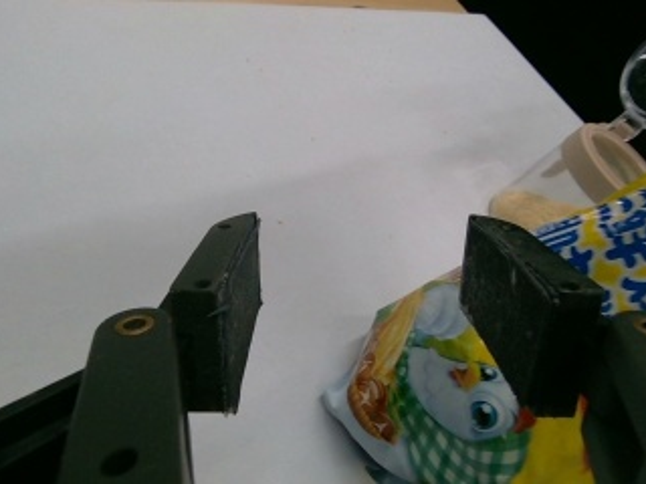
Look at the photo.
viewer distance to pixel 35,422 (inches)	2.5
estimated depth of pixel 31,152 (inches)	8.5
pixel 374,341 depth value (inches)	8.2
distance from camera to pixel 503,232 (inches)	3.8
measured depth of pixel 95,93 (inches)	9.9
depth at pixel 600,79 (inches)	27.5
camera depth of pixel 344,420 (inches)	7.9
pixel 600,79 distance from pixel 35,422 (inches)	33.4
